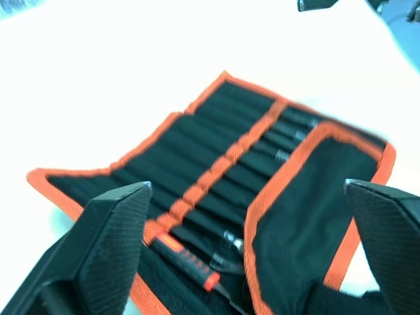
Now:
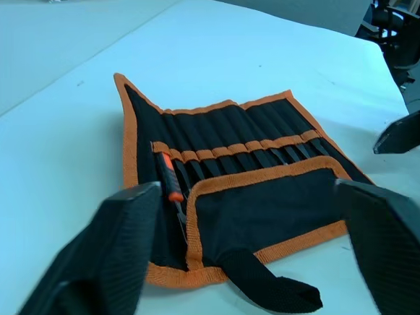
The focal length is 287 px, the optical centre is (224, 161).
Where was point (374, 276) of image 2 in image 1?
on the gripper
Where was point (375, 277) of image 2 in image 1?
on the gripper
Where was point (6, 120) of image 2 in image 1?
out of view
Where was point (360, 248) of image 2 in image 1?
on the gripper
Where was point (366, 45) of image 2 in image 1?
out of view
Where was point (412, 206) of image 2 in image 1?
on the gripper
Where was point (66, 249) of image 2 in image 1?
on the gripper
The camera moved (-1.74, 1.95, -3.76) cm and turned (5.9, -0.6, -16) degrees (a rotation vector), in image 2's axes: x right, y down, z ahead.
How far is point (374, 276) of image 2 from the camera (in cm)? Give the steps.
Same point in image 1: it moves with the camera, so can't triangulate
Depth by eye ≈ 7.7 cm
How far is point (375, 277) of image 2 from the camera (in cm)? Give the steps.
Same point in image 1: it moves with the camera, so can't triangulate
Depth by eye ≈ 7.6 cm
